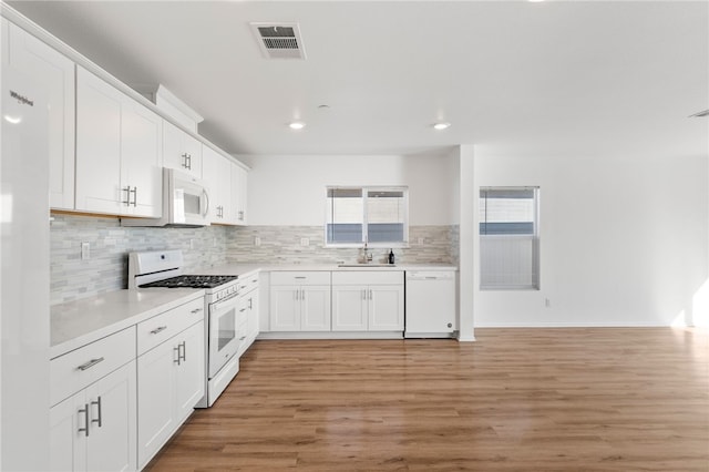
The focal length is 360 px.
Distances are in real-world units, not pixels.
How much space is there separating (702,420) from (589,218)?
322cm

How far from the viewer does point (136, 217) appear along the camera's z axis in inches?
103

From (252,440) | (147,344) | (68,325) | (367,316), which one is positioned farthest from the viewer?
(367,316)

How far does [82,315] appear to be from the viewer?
1.83m

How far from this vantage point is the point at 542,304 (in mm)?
5234

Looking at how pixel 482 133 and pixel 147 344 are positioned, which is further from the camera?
pixel 482 133

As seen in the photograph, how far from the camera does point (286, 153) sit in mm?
5023

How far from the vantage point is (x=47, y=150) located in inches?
43.9

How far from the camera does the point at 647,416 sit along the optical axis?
2676 millimetres

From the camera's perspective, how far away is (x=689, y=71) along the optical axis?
2451 mm

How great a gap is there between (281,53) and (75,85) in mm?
1091

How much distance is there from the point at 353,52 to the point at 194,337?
7.15 ft

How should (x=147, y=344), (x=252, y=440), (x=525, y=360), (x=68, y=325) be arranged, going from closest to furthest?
(x=68, y=325) < (x=147, y=344) < (x=252, y=440) < (x=525, y=360)

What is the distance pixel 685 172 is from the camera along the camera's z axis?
5336 mm

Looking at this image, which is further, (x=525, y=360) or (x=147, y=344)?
(x=525, y=360)

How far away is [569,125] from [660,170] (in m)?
2.83

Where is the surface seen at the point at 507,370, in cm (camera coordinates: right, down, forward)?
(152, 133, 356)

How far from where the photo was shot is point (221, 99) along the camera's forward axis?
296 cm

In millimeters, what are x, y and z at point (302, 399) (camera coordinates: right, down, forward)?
(-419, 1328, 2928)

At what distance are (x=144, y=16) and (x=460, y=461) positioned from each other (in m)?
2.98

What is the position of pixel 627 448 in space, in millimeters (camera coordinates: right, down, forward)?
(1718, 1335, 2266)

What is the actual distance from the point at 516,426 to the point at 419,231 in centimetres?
300

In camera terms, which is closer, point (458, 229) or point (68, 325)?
point (68, 325)
